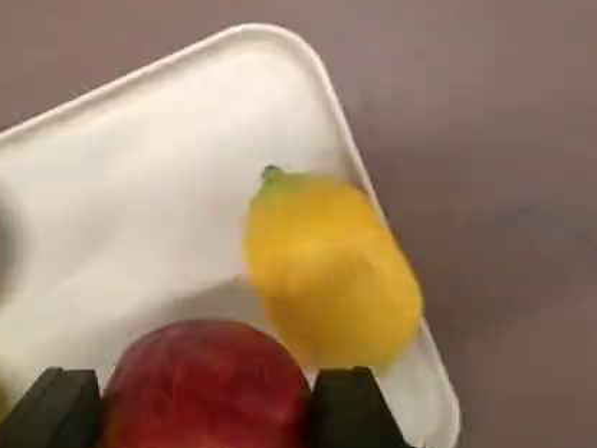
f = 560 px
- depth to point 200,303 (mm): 261
- farthest of the red apple at 200,428 and the lemon at 331,267: lemon
- point 350,35 depth estimate (mm): 248
- 3D dist the lemon at 331,267 to the red apple at 200,428 (mm): 88
- point 278,82 depth (mm): 248
- point 314,141 ↔ point 278,82 distance (mm): 31
